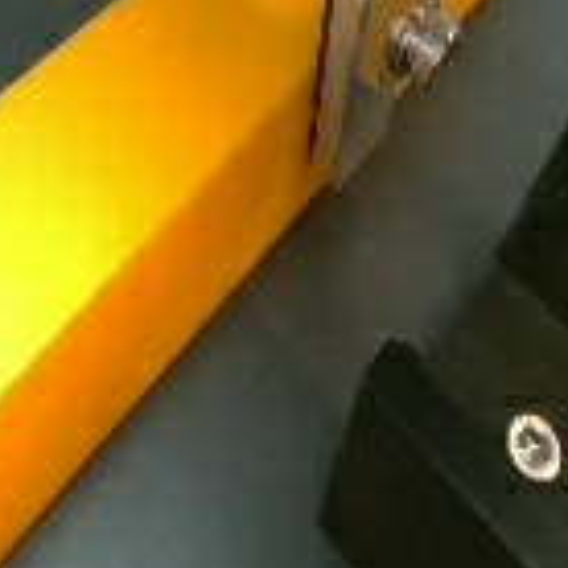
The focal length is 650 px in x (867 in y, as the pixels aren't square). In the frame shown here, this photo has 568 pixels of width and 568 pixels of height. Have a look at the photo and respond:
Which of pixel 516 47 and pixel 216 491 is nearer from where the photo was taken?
pixel 216 491

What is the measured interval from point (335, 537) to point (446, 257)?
57 mm

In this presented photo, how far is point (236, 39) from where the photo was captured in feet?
0.39

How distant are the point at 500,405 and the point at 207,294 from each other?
0.06 m

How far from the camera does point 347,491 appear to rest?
0.11 meters

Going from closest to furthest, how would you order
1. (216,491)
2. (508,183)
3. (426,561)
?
(426,561) < (216,491) < (508,183)

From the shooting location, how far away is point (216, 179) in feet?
0.36

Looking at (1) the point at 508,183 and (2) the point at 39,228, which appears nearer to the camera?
(2) the point at 39,228

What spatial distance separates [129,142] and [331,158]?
0.133 feet

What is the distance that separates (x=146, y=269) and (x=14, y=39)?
3.74 inches

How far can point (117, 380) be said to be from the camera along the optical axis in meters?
0.12

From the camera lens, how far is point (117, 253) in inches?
3.90

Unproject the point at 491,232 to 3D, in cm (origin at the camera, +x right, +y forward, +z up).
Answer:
(4.9, 15.5, 0.9)

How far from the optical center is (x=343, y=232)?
0.15 meters

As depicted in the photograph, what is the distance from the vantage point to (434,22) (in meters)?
0.11

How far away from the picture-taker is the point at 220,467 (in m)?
0.13

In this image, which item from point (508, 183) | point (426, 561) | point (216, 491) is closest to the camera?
point (426, 561)

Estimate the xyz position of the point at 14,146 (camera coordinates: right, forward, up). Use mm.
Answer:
(-45, 104, 17)

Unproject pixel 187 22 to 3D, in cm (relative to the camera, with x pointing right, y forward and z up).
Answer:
(-1.8, 11.9, 3.7)

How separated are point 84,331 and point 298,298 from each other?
5.7cm

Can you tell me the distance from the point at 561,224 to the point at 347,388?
0.05 metres

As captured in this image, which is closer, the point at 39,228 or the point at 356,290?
the point at 39,228

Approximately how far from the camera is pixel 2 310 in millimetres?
93
